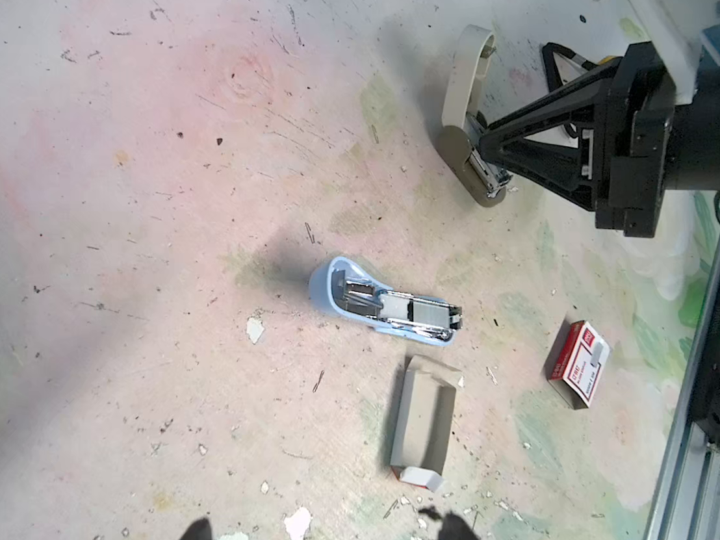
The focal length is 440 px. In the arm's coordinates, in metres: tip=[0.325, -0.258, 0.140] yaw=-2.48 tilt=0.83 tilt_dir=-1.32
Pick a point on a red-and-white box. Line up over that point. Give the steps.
Red-and-white box: at (585, 351)
Spot straight below the gripper: (211, 473)
Error right in the picture ≈ 0.257 m
Error up in the picture ≈ 0.063 m
Picture right, in the arm's axes = (cos(yaw), sin(yaw)) = (cos(-2.48), sin(-2.48)) = (-0.789, -0.614)
Picture up, in the arm's axes = (-sin(yaw), cos(yaw)) = (0.614, -0.789)
Move = error right × picture right + error up × picture up = 0.257 × (-0.789, -0.614) + 0.063 × (0.614, -0.789) = (-0.164, -0.208) m
Goal = tip + move = (0.325, -0.258) + (-0.164, -0.208) = (0.161, -0.466) m
Distance to move = √((-0.164)² + (-0.208)²) = 0.265 m
Already lined up (within 0.02 m)? 0.265 ≥ 0.02, so no
